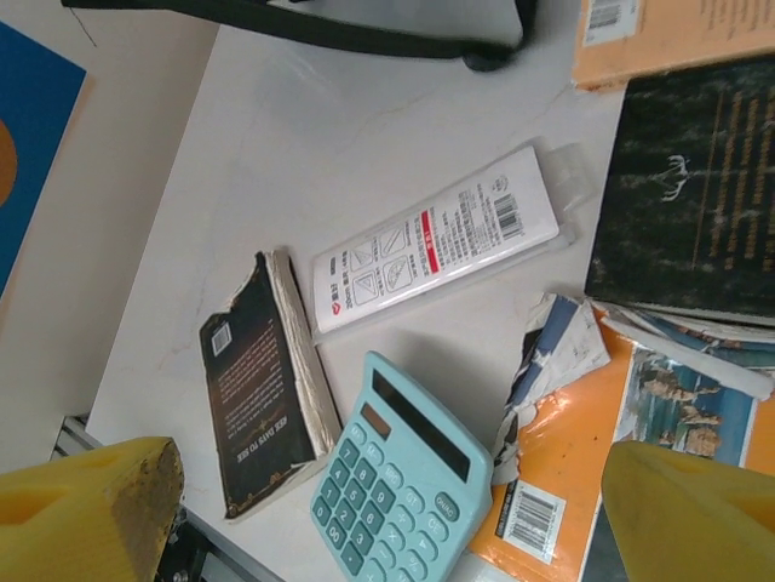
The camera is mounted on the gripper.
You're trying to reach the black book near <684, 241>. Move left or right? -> Right
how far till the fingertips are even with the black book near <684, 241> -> 6.4 inches
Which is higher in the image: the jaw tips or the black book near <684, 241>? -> The black book near <684, 241>
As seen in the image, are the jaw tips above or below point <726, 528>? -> Above
